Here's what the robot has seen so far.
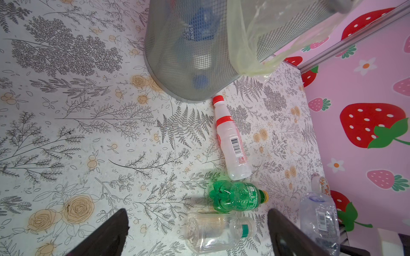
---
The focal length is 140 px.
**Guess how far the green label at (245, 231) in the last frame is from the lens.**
roughly 31.6 cm

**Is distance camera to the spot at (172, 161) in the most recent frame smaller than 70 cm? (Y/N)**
Y

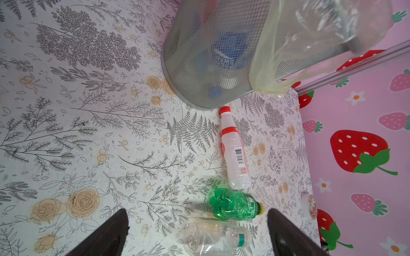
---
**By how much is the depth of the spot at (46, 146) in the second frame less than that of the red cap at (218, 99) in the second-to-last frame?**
17.3 cm

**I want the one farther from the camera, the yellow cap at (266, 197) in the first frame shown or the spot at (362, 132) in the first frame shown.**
the spot at (362, 132) in the first frame shown

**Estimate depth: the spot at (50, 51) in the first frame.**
roughly 25.0 cm

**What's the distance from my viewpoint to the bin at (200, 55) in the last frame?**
roughly 24.2 cm

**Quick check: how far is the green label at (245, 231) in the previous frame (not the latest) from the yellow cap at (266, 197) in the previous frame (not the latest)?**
roughly 10.6 cm

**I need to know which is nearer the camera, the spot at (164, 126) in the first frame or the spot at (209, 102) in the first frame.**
the spot at (164, 126) in the first frame

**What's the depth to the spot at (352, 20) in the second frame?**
roughly 12.2 cm

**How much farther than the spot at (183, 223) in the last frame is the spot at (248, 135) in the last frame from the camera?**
roughly 17.5 cm

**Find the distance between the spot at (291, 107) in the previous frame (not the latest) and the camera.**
roughly 61.7 cm

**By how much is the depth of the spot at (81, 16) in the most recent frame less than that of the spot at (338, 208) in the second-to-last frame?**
38.0 cm

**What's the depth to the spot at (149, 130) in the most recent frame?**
roughly 29.7 cm

